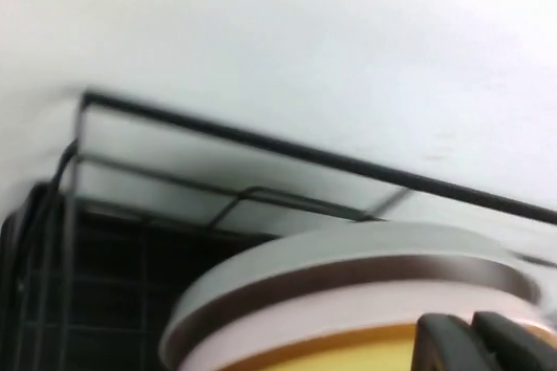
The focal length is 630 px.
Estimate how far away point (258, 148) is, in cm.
37.0
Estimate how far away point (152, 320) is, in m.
0.40
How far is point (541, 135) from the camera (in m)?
0.38
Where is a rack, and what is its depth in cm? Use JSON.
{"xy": [91, 273], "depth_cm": 40.1}
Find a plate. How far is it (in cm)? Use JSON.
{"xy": [311, 262], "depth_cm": 26.2}
